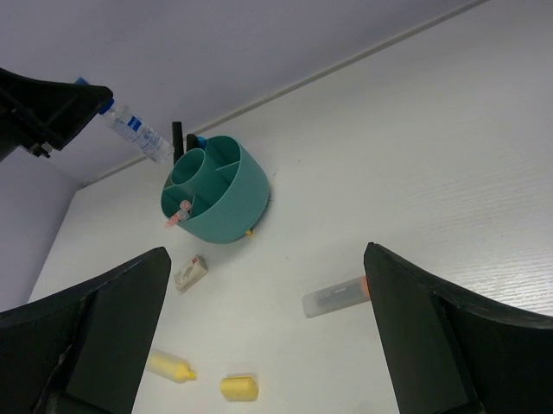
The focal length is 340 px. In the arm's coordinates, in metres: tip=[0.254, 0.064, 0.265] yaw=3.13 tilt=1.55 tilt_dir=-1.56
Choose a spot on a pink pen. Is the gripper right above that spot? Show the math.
Pink pen: at (180, 214)
Spot straight below the gripper: (410, 370)
Gap right in the image ≈ -0.220 m
Gap up in the image ≈ 0.193 m
Image right, in the arm's axes = (cos(yaw), sin(yaw)) = (cos(3.13), sin(3.13)) = (-1.000, 0.012)
Image up, in the arm's axes = (-sin(yaw), cos(yaw)) = (-0.012, -1.000)
Move = gap right × image right + gap up × image up = -0.220 × (-1.000, 0.012) + 0.193 × (-0.012, -1.000) = (0.218, -0.196) m
Target = tip + move = (0.254, 0.064) + (0.218, -0.196) = (0.472, -0.132) m
Distance to move = √(0.218² + (-0.196)²) = 0.293 m
Lined up (within 0.02 m)? 0.293 ≥ 0.02, so no
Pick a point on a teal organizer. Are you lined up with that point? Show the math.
Teal organizer: at (229, 211)
Spot straight below the gripper: (410, 370)
Gap right in the image ≈ -0.168 m
Gap up in the image ≈ 0.200 m
Image right, in the arm's axes = (cos(yaw), sin(yaw)) = (cos(3.13), sin(3.13)) = (-1.000, 0.012)
Image up, in the arm's axes = (-sin(yaw), cos(yaw)) = (-0.012, -1.000)
Move = gap right × image right + gap up × image up = -0.168 × (-1.000, 0.012) + 0.200 × (-0.012, -1.000) = (0.166, -0.202) m
Target = tip + move = (0.254, 0.064) + (0.166, -0.202) = (0.420, -0.138) m
Distance to move = √(0.166² + (-0.202)²) = 0.261 m
Lined up (within 0.02 m)? 0.261 ≥ 0.02, so no
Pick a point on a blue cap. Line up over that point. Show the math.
Blue cap: at (106, 107)
Spot straight below the gripper: (410, 370)
Gap right in the image ≈ -0.201 m
Gap up in the image ≈ 0.237 m
Image right, in the arm's axes = (cos(yaw), sin(yaw)) = (cos(3.13), sin(3.13)) = (-1.000, 0.012)
Image up, in the arm's axes = (-sin(yaw), cos(yaw)) = (-0.012, -1.000)
Move = gap right × image right + gap up × image up = -0.201 × (-1.000, 0.012) + 0.237 × (-0.012, -1.000) = (0.198, -0.239) m
Target = tip + move = (0.254, 0.064) + (0.198, -0.239) = (0.452, -0.175) m
Distance to move = √(0.198² + (-0.239)²) = 0.310 m
Lined up already (within 0.02 m)? 0.310 ≥ 0.02, so no
